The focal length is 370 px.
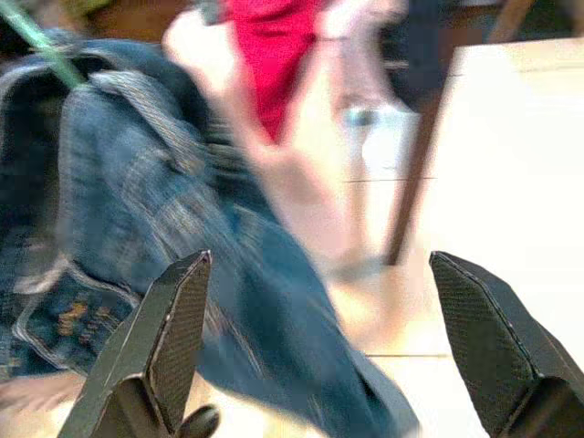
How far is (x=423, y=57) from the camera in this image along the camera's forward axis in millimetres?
426

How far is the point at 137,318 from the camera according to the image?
0.269 ft

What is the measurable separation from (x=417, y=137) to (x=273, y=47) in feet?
0.983

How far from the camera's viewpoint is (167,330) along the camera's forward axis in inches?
2.94

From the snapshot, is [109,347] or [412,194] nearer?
[109,347]

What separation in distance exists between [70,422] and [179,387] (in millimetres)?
21

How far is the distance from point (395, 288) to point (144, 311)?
0.888 metres

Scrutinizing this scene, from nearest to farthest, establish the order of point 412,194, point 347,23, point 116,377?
point 116,377 < point 347,23 < point 412,194

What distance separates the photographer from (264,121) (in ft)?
1.619

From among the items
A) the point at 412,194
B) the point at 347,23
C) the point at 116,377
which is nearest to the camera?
the point at 116,377

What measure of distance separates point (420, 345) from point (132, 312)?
84.6 cm

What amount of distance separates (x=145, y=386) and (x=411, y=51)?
0.453 m

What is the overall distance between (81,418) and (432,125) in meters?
0.609

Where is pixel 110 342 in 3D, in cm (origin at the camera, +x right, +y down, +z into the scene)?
(-3.9, 2.8, 8.1)

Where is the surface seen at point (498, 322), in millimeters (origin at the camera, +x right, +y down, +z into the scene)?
(46, 24, 81)

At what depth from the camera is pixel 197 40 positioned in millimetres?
489

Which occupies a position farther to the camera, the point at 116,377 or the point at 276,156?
the point at 276,156

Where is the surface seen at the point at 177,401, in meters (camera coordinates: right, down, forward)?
(-0.024, 0.041, 0.080)

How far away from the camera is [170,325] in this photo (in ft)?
0.250

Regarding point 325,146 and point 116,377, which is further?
point 325,146

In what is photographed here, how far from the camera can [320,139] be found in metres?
0.537

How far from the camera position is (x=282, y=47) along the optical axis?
1.410ft

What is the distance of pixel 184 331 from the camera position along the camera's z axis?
3.35 inches
